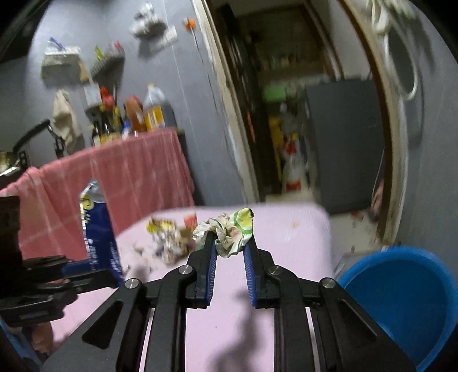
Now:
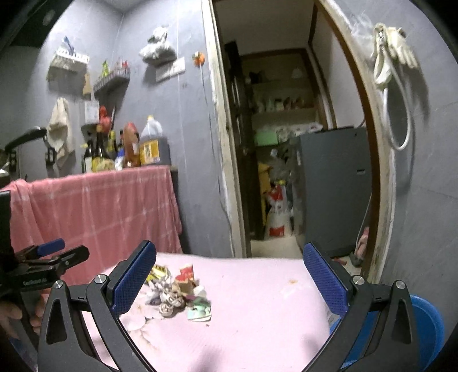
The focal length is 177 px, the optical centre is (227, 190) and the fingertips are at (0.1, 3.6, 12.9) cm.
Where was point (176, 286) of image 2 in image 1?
[178, 234]
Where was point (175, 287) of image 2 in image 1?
[178, 236]
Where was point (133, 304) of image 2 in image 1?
[141, 258]
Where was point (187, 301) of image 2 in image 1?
[189, 249]
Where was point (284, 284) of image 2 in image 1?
[286, 228]
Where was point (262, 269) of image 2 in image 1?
[265, 214]
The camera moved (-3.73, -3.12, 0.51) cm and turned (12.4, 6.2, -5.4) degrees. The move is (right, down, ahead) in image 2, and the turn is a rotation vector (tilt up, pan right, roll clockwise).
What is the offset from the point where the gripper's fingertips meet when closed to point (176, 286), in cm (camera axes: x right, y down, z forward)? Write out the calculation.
In image 1: (178, 234)
Lens distortion: too large to triangulate
Depth by eye: about 24.2 cm
Right of the camera: about -8.0 cm
Down from the camera: about 15.3 cm
Offset = (right, down, depth) - fingertips = (-8.0, 15.3, 24.2) - (0.1, 3.6, 12.9) = (-8.1, 11.7, 11.3) cm
If I closed now, would that point be between the fingertips? no
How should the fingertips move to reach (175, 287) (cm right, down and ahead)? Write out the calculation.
In image 1: (178, 236)
Lens distortion: too large to triangulate
Depth by eye: about 24.0 cm
Right of the camera: about -8.1 cm
Down from the camera: about 15.4 cm
Offset = (right, down, depth) - fingertips = (-8.1, 15.4, 24.0) - (0.1, 3.6, 12.9) = (-8.2, 11.8, 11.1) cm
If I closed now, would that point be between the fingertips? no
